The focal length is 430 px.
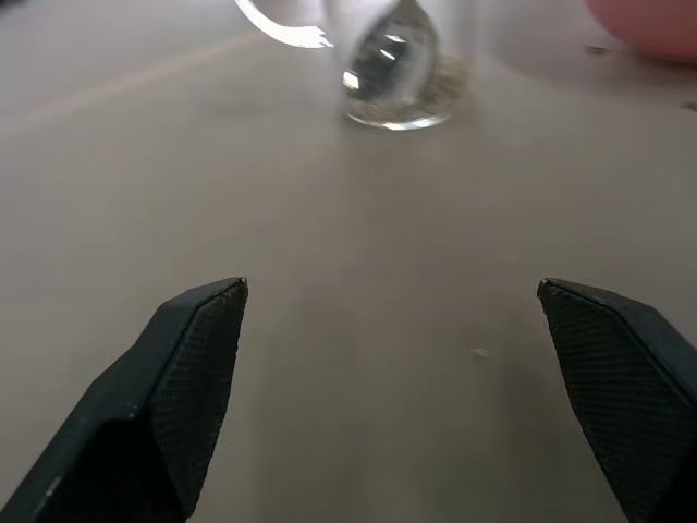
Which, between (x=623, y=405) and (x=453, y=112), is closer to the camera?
(x=623, y=405)

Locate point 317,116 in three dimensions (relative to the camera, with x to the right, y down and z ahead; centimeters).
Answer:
(-1.5, -6.5, 19.1)

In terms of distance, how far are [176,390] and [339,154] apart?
127 millimetres

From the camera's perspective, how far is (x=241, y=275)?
0.112 m

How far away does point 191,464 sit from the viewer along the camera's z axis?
0.221 feet

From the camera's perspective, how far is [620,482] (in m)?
0.071

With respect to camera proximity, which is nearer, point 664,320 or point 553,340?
point 664,320

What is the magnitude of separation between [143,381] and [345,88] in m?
0.171

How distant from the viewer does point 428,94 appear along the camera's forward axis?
0.183 meters

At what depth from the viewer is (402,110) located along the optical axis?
0.175m

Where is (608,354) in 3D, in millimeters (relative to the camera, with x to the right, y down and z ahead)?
(44, 16, 74)

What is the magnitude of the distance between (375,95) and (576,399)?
145 millimetres

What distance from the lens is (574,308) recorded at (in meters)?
0.085

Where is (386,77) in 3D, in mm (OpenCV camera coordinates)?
(15, -81, 190)

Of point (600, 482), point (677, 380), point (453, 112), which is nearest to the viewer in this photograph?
point (677, 380)

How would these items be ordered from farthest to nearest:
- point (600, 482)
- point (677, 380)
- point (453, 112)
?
1. point (453, 112)
2. point (600, 482)
3. point (677, 380)

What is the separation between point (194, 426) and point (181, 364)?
0.011m

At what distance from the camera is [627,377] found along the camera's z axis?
6.8 cm

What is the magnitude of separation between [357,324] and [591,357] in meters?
0.048

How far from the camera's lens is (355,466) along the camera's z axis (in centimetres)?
7.8

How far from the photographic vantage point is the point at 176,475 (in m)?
0.063
